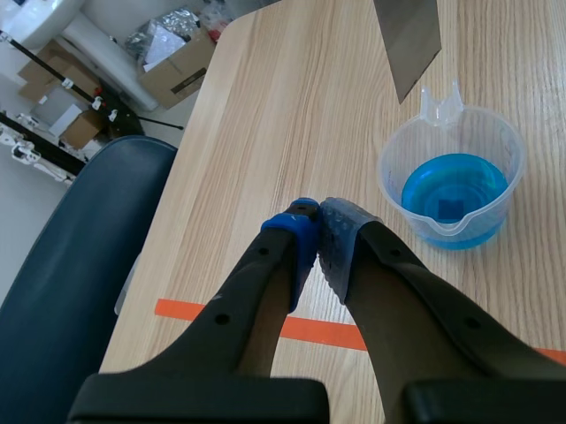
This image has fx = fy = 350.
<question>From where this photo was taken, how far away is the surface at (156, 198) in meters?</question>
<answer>0.535</answer>
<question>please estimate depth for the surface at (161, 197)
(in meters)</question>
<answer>0.511</answer>
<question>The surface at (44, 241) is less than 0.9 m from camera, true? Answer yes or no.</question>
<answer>Yes.</answer>
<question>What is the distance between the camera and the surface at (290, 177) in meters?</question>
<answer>0.409</answer>
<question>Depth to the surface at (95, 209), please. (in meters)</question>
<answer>0.505</answer>
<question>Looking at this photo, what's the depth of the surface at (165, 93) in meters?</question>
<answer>2.080</answer>
